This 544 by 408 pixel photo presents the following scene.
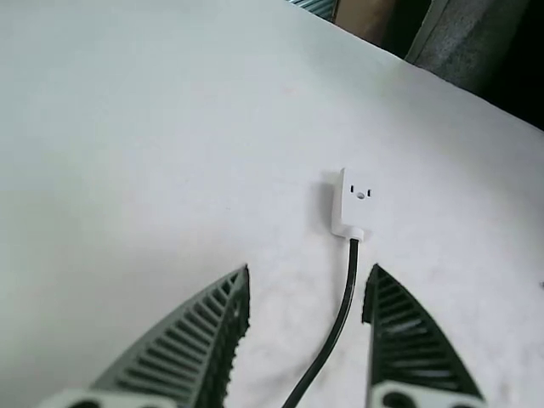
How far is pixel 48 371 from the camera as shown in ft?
0.561

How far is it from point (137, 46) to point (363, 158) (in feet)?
0.626

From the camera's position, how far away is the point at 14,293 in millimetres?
186

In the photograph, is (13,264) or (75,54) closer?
(13,264)

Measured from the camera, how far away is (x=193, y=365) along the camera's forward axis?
88 millimetres

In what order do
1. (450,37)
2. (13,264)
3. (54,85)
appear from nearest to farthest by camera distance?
1. (13,264)
2. (54,85)
3. (450,37)

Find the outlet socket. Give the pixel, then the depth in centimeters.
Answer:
[354, 201], 24.4 centimeters

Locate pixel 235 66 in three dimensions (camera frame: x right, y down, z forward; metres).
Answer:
(-0.022, -0.104, 0.304)

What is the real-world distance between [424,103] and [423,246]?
0.138 m

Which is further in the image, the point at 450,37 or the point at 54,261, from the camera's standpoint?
the point at 450,37

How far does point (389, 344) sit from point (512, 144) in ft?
0.960

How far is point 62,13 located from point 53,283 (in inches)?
8.85

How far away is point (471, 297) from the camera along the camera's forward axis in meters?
0.230

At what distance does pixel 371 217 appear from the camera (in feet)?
0.789

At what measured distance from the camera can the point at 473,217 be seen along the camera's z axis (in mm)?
265

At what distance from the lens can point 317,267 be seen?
0.727 feet

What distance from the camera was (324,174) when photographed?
10.29 inches

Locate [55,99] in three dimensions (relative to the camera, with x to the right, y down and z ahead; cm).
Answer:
(-13.6, -6.5, 25.3)
